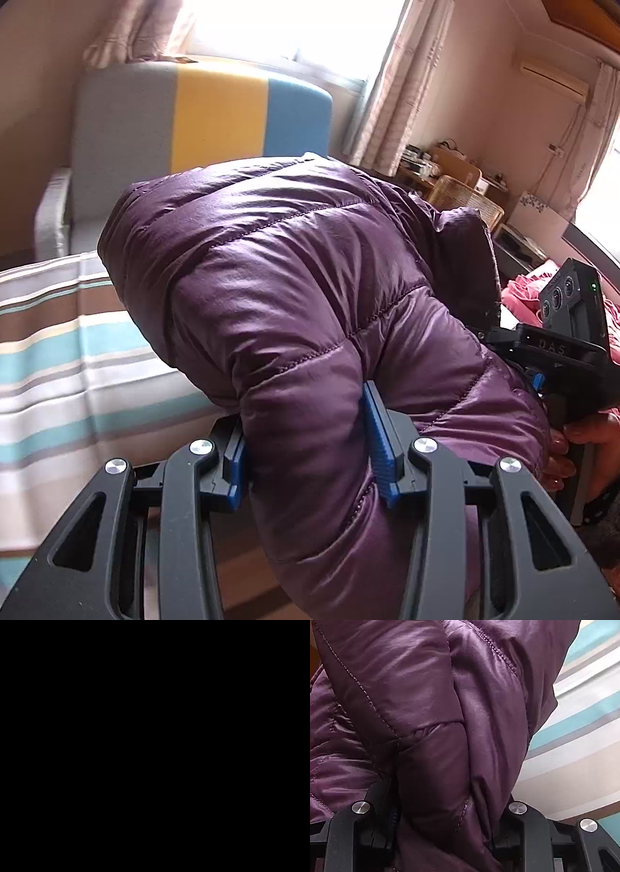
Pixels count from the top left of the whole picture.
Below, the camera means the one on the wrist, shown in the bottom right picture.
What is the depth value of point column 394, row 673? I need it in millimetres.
76 millimetres.
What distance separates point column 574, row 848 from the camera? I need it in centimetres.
7.3 centimetres.
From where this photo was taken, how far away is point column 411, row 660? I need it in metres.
0.079 metres.
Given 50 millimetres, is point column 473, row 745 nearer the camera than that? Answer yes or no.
No.
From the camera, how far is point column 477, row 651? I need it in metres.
0.096 metres.
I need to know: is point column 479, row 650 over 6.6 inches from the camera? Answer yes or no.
No.
